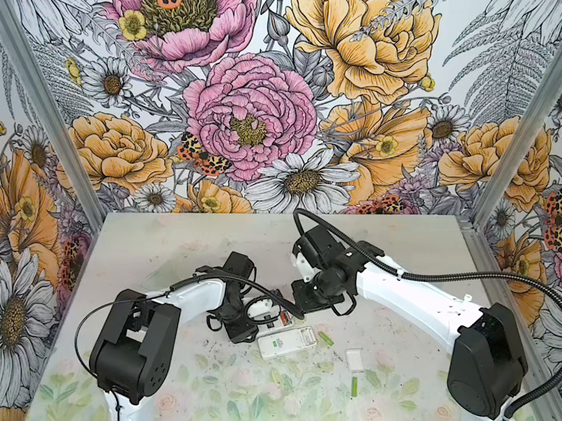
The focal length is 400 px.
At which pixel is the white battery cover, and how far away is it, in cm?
(354, 361), 94.2 cm
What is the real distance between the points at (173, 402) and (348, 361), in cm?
40.9
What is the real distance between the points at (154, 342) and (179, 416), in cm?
40.3
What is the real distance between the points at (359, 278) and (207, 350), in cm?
49.0
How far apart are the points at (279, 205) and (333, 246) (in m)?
0.556
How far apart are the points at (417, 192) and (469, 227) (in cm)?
21.6
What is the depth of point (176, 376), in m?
0.918
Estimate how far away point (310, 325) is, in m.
0.993
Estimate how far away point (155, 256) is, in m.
1.150
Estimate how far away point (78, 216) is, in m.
1.158
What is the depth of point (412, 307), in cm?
55.9
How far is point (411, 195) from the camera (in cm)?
122.0
